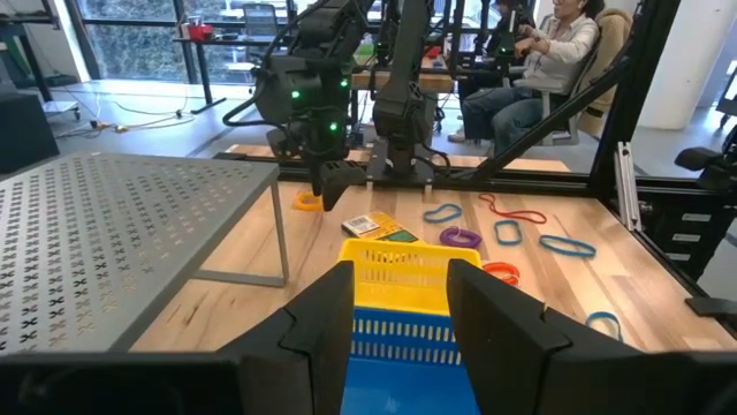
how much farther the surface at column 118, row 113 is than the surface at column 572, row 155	1.5 metres
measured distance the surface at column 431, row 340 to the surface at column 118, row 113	4.7 metres
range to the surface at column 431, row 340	0.3 metres
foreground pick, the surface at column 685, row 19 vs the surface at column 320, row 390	The surface at column 320, row 390
